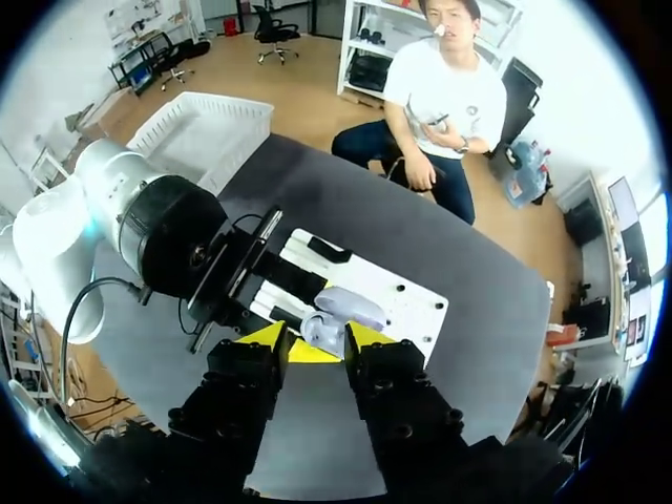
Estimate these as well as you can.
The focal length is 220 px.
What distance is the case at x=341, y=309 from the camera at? 5 inches
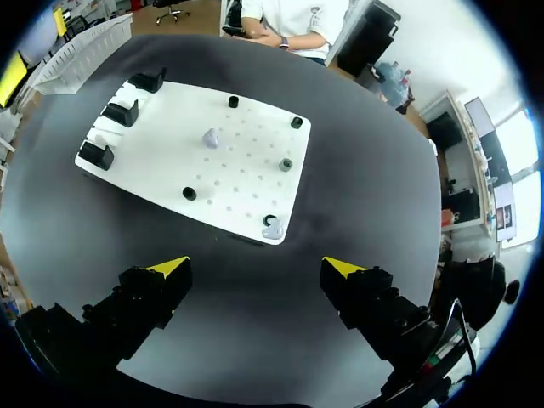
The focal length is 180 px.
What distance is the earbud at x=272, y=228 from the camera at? 6 inches
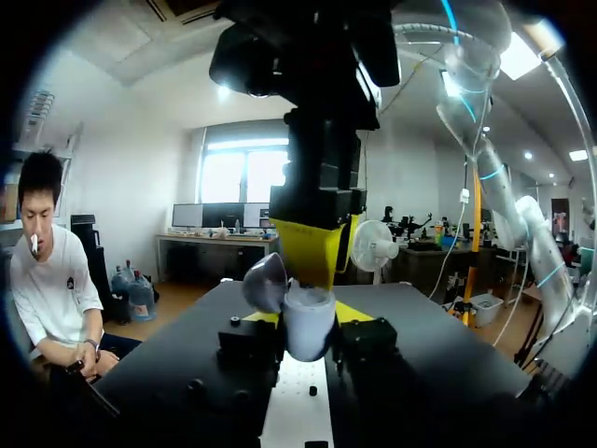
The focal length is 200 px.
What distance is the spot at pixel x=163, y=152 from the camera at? 86 inches
